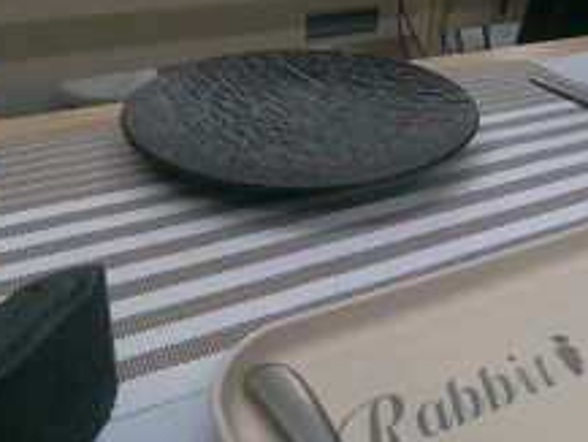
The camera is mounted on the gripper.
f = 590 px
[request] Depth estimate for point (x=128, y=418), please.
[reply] Around 7.4 in.
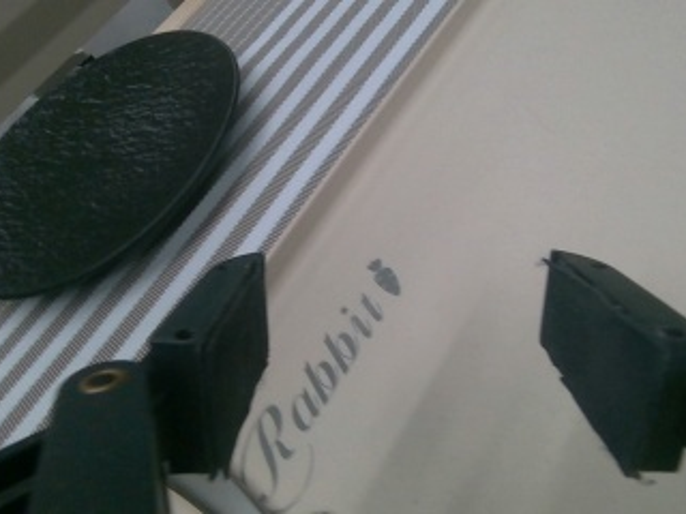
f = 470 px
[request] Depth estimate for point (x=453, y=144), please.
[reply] Around 8.4 in.
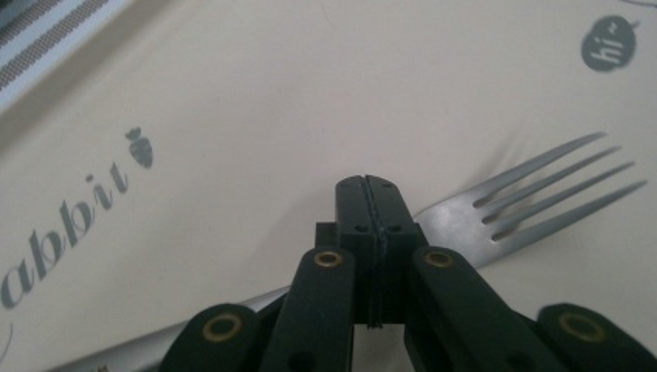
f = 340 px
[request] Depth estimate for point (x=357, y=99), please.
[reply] Around 5.3 in.
